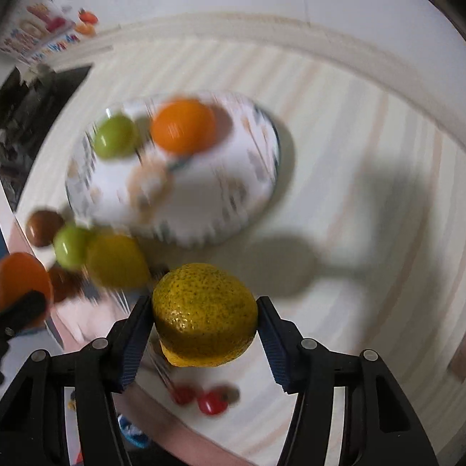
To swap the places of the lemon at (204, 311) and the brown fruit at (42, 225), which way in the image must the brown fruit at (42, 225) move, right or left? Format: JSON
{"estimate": "right"}
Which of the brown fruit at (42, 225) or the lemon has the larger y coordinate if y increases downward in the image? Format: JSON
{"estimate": "the lemon"}
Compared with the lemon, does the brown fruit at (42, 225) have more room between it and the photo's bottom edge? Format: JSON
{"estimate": "yes"}
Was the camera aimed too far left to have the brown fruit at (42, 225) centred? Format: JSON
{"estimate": "no"}
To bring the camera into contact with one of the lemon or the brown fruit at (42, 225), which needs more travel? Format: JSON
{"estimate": "the brown fruit"}
